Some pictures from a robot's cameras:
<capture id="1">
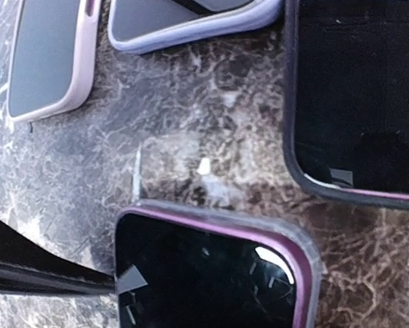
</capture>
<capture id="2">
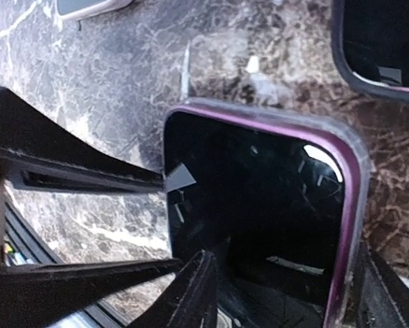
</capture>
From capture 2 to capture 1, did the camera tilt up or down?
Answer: up
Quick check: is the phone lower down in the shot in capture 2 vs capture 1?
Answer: no
